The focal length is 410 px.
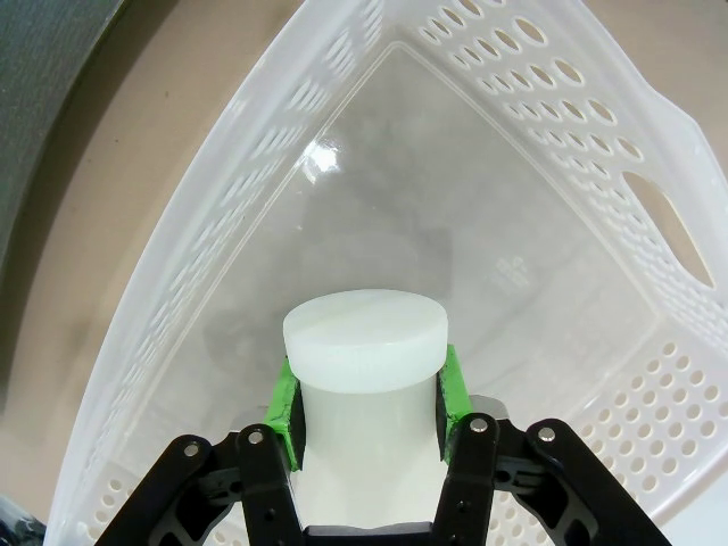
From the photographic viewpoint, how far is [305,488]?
0.128m

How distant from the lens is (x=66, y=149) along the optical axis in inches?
4.98

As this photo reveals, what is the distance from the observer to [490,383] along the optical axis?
7.26 inches

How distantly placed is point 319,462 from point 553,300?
0.382 ft

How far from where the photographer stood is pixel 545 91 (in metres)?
0.094

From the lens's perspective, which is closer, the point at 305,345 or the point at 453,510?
the point at 453,510

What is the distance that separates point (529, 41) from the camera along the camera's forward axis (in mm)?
77

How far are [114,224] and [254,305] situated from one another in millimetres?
67

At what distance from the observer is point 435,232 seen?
14.9 cm

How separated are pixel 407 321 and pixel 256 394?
0.090m

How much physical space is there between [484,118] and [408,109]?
0.027m

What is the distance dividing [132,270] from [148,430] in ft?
0.309

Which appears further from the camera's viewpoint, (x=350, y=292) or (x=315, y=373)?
(x=350, y=292)

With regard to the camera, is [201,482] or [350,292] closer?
[201,482]

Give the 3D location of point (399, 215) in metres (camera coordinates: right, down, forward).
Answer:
(0.012, -0.024, 0.146)

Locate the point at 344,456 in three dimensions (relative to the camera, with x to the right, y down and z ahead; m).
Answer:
(-0.007, 0.055, 0.122)

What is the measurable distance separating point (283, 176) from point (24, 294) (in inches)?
5.77

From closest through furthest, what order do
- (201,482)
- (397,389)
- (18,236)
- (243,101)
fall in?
(243,101) < (201,482) < (397,389) < (18,236)

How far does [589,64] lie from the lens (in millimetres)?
67

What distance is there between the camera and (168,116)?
0.127m

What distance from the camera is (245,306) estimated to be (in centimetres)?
15.9

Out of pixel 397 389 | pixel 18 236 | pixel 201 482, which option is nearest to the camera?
pixel 201 482

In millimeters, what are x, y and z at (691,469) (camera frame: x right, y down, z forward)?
(142, 81, 125)
